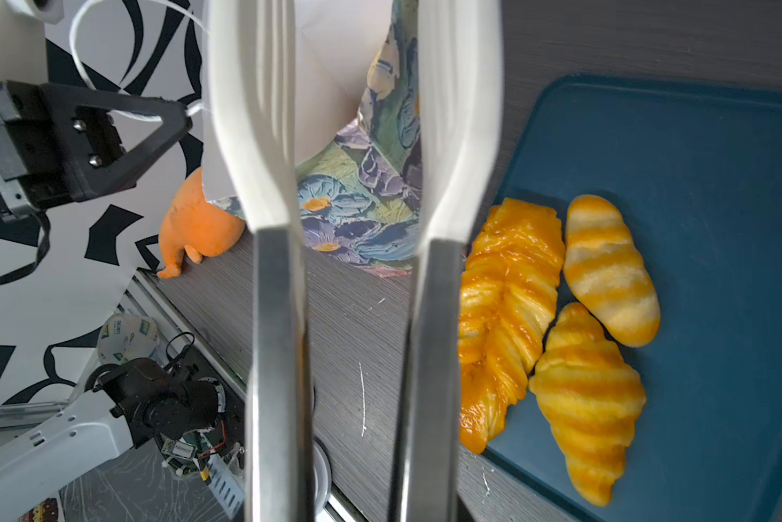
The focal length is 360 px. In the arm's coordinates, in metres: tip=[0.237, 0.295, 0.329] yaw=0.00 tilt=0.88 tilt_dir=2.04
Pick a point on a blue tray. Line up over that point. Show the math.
Blue tray: pixel (745, 181)
Going straight down, the gripper lands at: (496, 406)
Offset right in the image ≈ 0.215 m
Offset up in the image ≈ 0.170 m
Image right, in the arm's axes = (cos(yaw), sin(yaw)) = (cos(0.00), sin(0.00)) = (1.000, 0.000)
Image up, in the arm's axes = (-sin(yaw), cos(yaw)) = (0.000, 1.000)
Move = offset right × image right + offset up × image up = 0.215 × (1.000, 0.000) + 0.170 × (0.000, 1.000) = (0.215, 0.170) m
Goal = tip + move = (0.237, 0.295) + (0.215, 0.170) = (0.452, 0.465) m
Length of the move = √(0.215² + 0.170²) = 0.274 m
Already lined up (within 0.02 m)? 0.274 ≥ 0.02, so no
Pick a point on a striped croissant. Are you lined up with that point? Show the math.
Striped croissant: pixel (588, 390)
Going straight down, the gripper lands at: (496, 406)
Offset right in the image ≈ 0.073 m
Offset up in the image ≈ 0.013 m
Image right, in the arm's axes = (cos(yaw), sin(yaw)) = (cos(0.00), sin(0.00)) = (1.000, 0.000)
Image up, in the arm's axes = (-sin(yaw), cos(yaw)) = (0.000, 1.000)
Move = offset right × image right + offset up × image up = 0.073 × (1.000, 0.000) + 0.013 × (0.000, 1.000) = (0.073, 0.013) m
Goal = tip + move = (0.237, 0.295) + (0.073, 0.013) = (0.310, 0.308) m
Length of the move = √(0.073² + 0.013²) = 0.074 m
Lined up (within 0.02 m)? 0.074 ≥ 0.02, so no
